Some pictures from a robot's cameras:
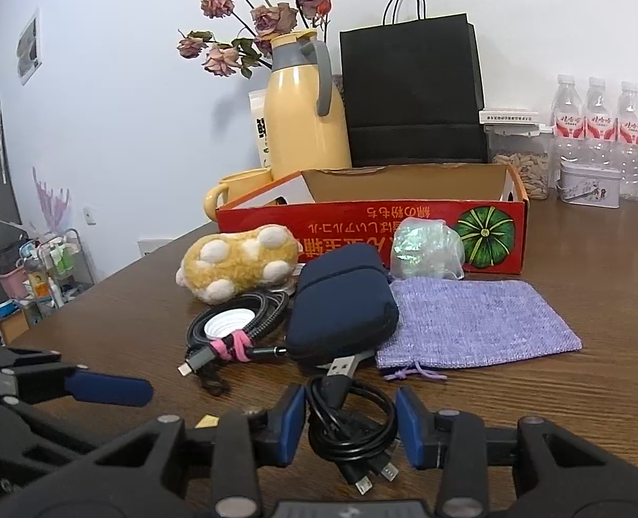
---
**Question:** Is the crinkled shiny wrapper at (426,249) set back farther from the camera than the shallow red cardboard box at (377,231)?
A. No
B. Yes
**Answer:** A

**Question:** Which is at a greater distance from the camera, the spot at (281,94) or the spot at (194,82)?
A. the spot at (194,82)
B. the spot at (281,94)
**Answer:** A

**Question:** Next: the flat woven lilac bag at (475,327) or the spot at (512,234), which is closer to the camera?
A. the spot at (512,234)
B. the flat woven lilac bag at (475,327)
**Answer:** B

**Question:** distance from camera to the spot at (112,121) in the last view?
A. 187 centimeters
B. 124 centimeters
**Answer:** B

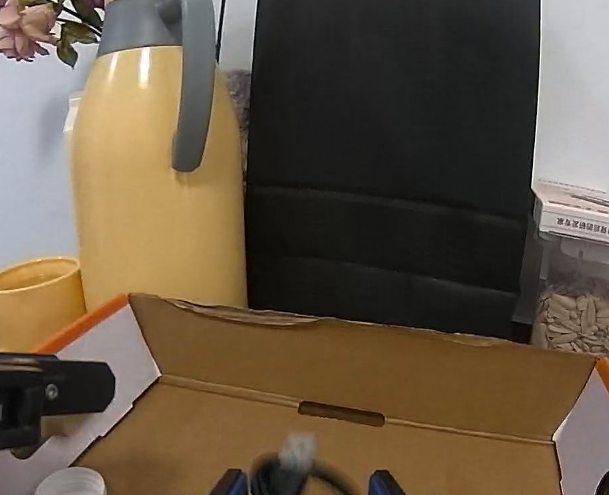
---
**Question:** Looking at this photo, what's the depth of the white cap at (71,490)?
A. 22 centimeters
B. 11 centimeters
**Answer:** A

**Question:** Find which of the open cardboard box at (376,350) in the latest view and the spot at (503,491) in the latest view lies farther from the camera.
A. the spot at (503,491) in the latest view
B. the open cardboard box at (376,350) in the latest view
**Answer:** B

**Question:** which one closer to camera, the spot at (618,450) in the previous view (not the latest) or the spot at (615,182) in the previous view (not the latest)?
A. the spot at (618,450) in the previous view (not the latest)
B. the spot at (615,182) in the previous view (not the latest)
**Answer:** A

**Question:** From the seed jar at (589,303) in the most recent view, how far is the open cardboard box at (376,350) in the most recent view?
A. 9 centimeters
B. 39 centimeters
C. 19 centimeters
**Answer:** C

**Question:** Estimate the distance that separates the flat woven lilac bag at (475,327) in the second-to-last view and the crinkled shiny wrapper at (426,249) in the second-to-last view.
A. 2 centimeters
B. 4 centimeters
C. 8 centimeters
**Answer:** C

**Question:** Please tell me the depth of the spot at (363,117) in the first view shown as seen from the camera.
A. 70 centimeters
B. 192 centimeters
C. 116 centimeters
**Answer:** A

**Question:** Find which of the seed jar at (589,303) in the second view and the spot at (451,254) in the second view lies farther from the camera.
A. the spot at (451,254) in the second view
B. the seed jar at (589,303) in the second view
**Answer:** A

